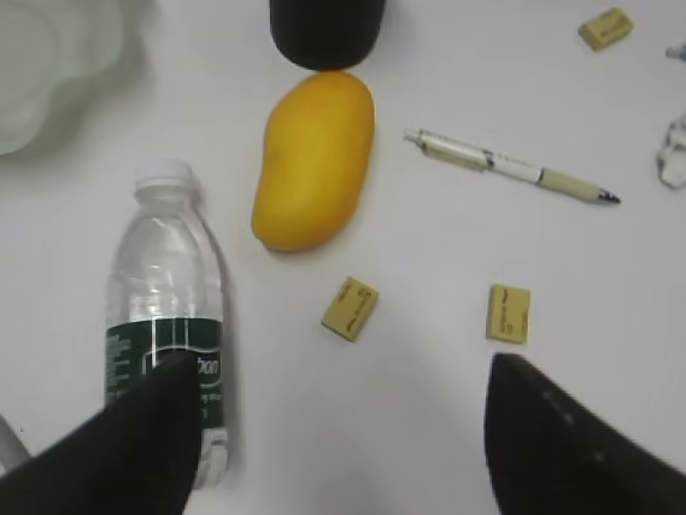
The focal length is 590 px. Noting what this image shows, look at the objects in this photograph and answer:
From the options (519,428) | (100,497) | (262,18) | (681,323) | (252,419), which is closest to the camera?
(100,497)

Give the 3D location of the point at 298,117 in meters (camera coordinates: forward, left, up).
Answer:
(0.320, 0.024, 0.076)

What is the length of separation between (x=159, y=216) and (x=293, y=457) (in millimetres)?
146

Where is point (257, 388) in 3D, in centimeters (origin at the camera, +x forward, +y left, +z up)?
(33.0, 4.7, -7.3)

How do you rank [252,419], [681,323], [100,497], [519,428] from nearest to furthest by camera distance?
[100,497] → [519,428] → [252,419] → [681,323]

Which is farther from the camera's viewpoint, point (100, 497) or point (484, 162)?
point (484, 162)

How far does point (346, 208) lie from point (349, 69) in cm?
11.5

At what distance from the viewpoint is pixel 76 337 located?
0.330 meters

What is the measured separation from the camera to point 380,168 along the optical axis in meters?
0.373

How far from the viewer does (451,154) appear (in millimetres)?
374

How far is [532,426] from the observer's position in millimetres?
97

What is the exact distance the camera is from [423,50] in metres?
0.400

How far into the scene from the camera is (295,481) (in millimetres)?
319

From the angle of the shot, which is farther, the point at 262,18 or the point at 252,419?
the point at 262,18

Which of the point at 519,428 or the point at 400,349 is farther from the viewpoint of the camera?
the point at 400,349

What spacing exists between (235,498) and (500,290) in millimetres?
184

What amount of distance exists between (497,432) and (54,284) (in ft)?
0.972

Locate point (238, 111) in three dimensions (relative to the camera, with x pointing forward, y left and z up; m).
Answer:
(0.377, 0.067, 0.094)

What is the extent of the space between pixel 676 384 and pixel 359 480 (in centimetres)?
18.9

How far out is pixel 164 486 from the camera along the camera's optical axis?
99mm

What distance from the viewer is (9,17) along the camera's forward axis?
0.382 meters

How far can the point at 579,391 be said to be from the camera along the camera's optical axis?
13.52 inches

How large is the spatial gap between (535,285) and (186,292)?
0.204 m
